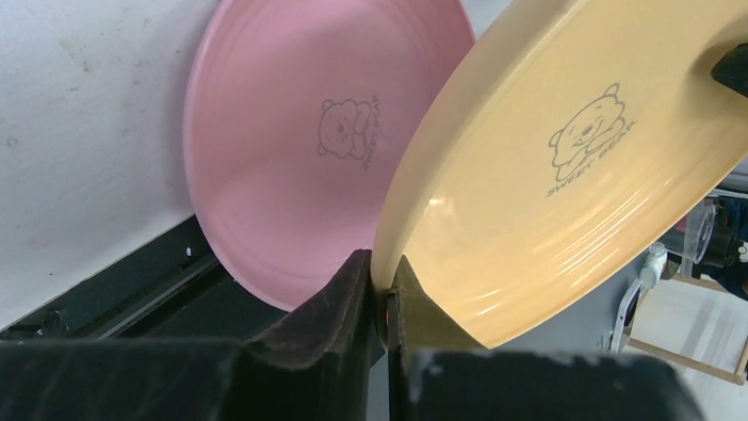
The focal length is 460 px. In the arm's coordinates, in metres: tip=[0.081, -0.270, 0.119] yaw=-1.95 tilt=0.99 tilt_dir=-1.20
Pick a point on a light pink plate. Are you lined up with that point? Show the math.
Light pink plate: pixel (339, 39)
Spot straight below the gripper: (237, 207)
Offset right in the picture ≈ 0.065 m
Offset up in the picture ≈ 0.074 m
Picture right, in the arm's axes = (cos(yaw), sin(yaw)) = (cos(-1.95), sin(-1.95)) = (-0.370, -0.929)
Picture up, in the arm's axes = (-sin(yaw), cos(yaw)) = (0.929, -0.370)
Move = offset right × picture right + offset up × picture up = 0.065 × (-0.370, -0.929) + 0.074 × (0.929, -0.370) = (0.045, -0.088) m
Target = tip + move = (0.081, -0.270) + (0.045, -0.088) = (0.126, -0.358) m
Length of the move = √(0.045² + (-0.088)²) = 0.099 m
Lined up (within 0.02 m)? 0.099 ≥ 0.02, so no
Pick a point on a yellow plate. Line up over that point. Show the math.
Yellow plate: pixel (584, 132)
Spot straight below the gripper: (237, 207)
Offset right in the picture ≈ 0.068 m
Offset up in the picture ≈ 0.038 m
Picture right, in the arm's axes = (cos(yaw), sin(yaw)) = (cos(-1.95), sin(-1.95)) = (-0.370, -0.929)
Picture up, in the arm's axes = (-sin(yaw), cos(yaw)) = (0.929, -0.370)
Move = offset right × picture right + offset up × picture up = 0.068 × (-0.370, -0.929) + 0.038 × (0.929, -0.370) = (0.010, -0.077) m
Target = tip + move = (0.081, -0.270) + (0.010, -0.077) = (0.091, -0.347) m
Length of the move = √(0.010² + (-0.077)²) = 0.078 m
Already lined up (within 0.02 m)? 0.078 ≥ 0.02, so no
